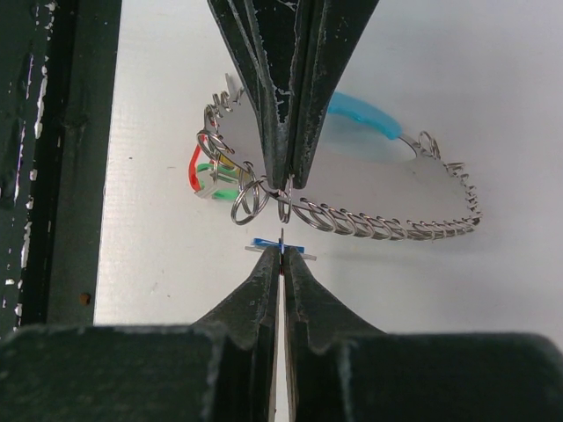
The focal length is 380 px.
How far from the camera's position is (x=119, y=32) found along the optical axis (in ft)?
0.850

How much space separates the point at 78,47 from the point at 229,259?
0.597 feet

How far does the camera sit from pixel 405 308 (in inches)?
9.99

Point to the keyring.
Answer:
(385,225)

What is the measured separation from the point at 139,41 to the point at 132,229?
0.414ft

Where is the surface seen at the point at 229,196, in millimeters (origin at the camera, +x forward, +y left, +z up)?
(243, 33, 9)

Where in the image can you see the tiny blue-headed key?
[279, 245]

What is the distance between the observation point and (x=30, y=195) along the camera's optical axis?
0.755 feet

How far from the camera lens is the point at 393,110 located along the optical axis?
27.1cm

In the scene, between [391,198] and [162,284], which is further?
[162,284]

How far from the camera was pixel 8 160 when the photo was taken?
231 millimetres

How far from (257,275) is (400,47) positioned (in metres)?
0.239

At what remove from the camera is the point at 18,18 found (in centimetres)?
24.2

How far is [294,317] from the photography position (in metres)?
0.081

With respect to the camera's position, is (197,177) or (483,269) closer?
(197,177)

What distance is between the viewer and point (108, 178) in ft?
0.786

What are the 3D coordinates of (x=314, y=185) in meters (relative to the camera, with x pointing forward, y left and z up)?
(0.176, -0.015, 0.012)

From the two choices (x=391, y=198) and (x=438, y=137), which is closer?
(x=391, y=198)

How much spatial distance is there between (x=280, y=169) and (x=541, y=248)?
240 mm
